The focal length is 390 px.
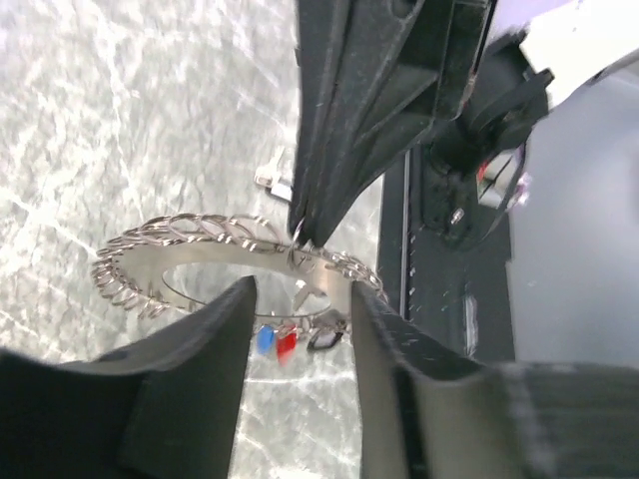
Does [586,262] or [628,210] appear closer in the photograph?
[586,262]

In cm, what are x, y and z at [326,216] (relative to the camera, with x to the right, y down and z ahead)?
(0.3, -0.9, 13.1)

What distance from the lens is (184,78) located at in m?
0.429

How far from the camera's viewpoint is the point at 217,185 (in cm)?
38.7

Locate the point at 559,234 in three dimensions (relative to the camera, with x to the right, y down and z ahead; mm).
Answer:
(293, -10, 471)

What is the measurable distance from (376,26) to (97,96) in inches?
15.02

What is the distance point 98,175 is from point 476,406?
1.298ft

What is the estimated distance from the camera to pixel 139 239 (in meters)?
0.166

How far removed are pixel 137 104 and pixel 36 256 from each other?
0.593 ft

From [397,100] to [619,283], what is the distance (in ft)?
1.563

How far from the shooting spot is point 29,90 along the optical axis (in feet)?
1.238

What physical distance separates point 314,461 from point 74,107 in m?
0.396

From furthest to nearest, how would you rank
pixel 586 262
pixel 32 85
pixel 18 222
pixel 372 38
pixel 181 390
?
pixel 586 262, pixel 32 85, pixel 18 222, pixel 372 38, pixel 181 390

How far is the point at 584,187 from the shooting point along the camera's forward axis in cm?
51.7

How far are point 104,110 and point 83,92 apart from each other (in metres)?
0.030

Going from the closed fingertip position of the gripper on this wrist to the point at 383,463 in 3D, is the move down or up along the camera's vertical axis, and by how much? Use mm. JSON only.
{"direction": "down", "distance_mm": 29}

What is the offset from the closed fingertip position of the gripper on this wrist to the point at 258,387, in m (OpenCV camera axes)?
(-0.044, 0.103, 0.172)

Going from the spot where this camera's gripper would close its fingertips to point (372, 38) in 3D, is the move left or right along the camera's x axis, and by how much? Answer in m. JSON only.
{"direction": "right", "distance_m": 0.022}

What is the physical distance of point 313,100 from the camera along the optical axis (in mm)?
121

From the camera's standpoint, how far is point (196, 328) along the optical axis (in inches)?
3.70

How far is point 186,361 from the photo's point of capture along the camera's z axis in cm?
7.7

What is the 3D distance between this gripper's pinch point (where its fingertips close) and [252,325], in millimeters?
24

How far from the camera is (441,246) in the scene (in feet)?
1.376

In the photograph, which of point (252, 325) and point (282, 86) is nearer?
point (252, 325)

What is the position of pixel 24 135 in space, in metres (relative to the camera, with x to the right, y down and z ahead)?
(-0.272, -0.099, 0.358)

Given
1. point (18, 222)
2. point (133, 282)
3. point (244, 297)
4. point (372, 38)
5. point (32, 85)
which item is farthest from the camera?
point (32, 85)
